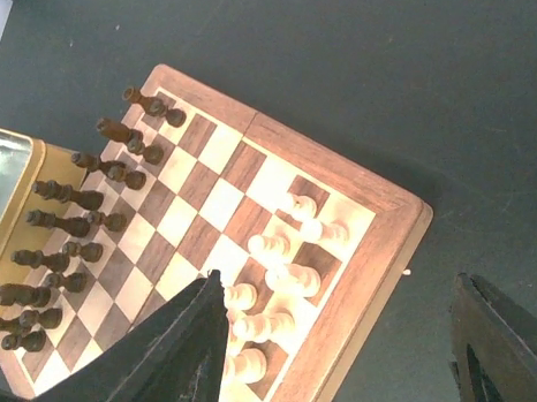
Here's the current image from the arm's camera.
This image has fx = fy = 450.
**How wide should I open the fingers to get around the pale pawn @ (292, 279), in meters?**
0.018 meters

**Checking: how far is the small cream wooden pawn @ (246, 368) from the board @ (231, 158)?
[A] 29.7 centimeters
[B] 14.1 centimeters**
B

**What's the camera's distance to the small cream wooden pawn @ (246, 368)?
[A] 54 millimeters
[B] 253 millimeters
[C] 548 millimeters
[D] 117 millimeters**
B

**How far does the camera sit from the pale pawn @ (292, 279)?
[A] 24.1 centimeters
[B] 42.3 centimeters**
A

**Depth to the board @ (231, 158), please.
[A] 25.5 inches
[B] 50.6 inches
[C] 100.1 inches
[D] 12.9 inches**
D

